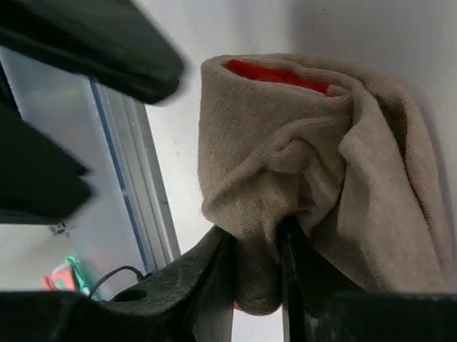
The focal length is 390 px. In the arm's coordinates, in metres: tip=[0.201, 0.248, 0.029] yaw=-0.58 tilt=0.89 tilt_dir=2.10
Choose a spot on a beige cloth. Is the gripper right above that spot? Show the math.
Beige cloth: pixel (363, 143)
Going straight down, the gripper lands at: (295, 203)
Error right in the picture ≈ 0.042 m
Error up in the picture ≈ 0.048 m
Picture right, in the arm's axes = (cos(yaw), sin(yaw)) = (cos(-0.58), sin(-0.58)) = (0.836, -0.548)
Picture up, in the arm's axes = (-sin(yaw), cos(yaw)) = (0.548, 0.836)
Move = error right × picture right + error up × picture up = 0.042 × (0.836, -0.548) + 0.048 × (0.548, 0.836) = (0.061, 0.017) m
Goal = tip + move = (0.201, 0.248) + (0.061, 0.017) = (0.262, 0.265) m
Distance to move = √(0.061² + 0.017²) = 0.063 m
Lined up (within 0.02 m)? 0.063 ≥ 0.02, so no
